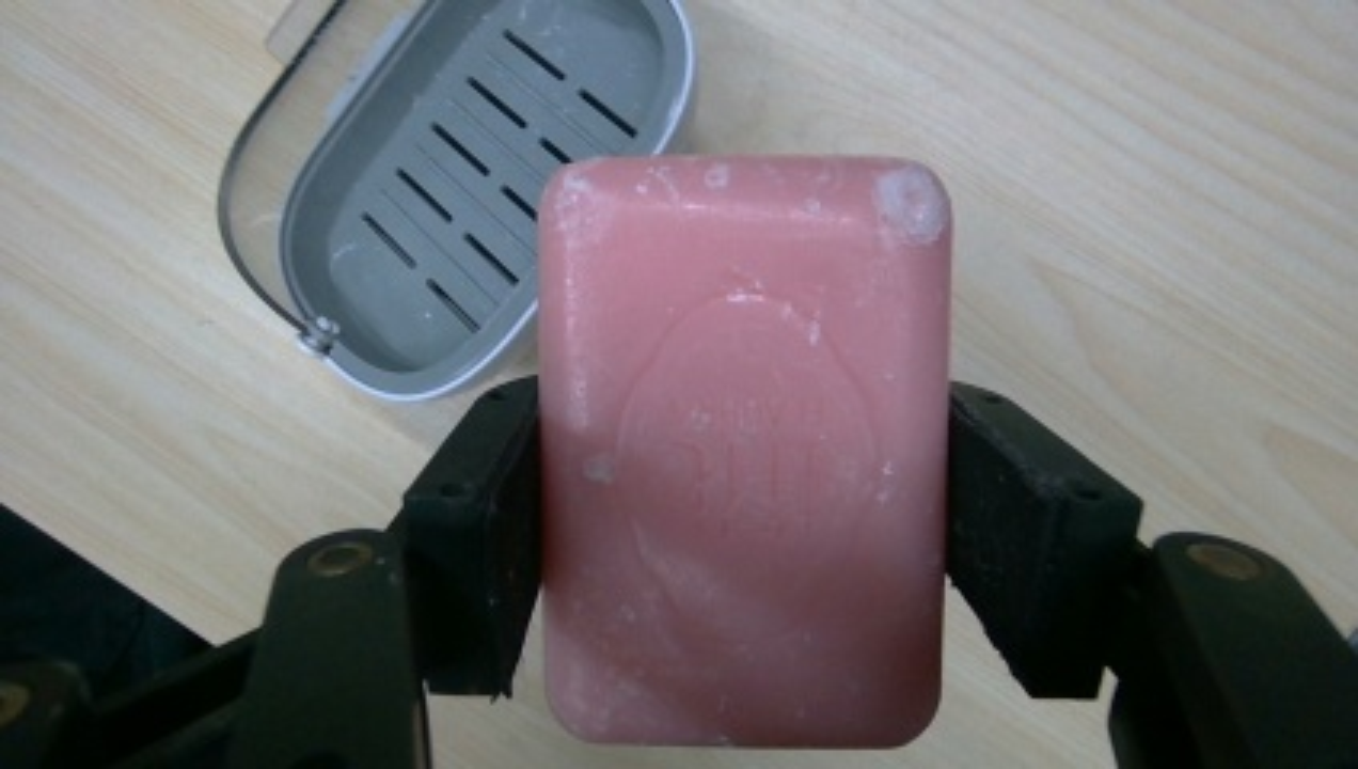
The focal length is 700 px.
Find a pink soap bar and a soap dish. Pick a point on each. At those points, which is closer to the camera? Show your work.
Pink soap bar: pixel (741, 273), depth ≈ 8.0 cm
Soap dish: pixel (437, 100), depth ≈ 20.1 cm
Comparison: 8.0 < 20.1
Answer: pink soap bar
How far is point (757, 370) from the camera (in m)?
0.08
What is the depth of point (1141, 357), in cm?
21.3
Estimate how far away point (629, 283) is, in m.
0.08
